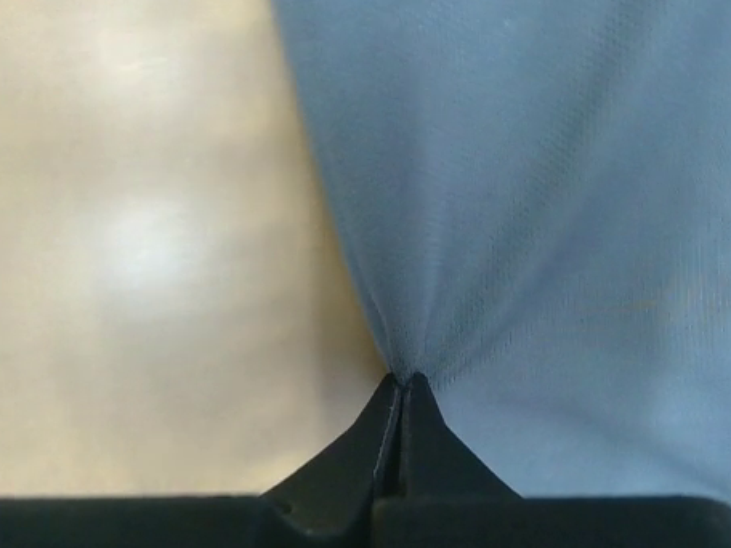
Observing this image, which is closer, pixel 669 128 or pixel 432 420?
pixel 432 420

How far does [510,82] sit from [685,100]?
41 millimetres

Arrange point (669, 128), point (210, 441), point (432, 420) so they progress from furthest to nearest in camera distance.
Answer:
point (210, 441)
point (669, 128)
point (432, 420)

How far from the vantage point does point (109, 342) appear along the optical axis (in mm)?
144

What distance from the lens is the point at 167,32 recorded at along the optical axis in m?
0.119

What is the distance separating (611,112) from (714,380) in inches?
3.18

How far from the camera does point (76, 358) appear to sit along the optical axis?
145 millimetres

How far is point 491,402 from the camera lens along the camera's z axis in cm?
15.7

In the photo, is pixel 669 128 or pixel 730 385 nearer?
pixel 669 128

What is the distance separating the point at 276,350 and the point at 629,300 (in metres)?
0.086

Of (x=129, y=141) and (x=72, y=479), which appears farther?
(x=72, y=479)

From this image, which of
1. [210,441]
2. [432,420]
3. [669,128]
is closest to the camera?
[432,420]

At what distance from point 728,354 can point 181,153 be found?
0.471ft

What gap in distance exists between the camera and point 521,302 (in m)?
0.147

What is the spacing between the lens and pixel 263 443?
158 millimetres

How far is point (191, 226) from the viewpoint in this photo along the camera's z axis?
0.134 m

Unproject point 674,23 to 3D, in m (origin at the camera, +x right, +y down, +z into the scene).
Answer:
(0.065, -0.053, 0.128)

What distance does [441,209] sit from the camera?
13.6 cm

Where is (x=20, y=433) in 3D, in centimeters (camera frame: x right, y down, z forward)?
(-8.0, 3.7, 15.3)

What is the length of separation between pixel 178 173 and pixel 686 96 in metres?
0.109

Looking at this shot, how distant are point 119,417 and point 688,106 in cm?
14.9

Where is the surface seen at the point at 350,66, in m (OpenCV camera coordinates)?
(-0.003, -0.040, 0.124)

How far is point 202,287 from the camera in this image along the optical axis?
14.0cm
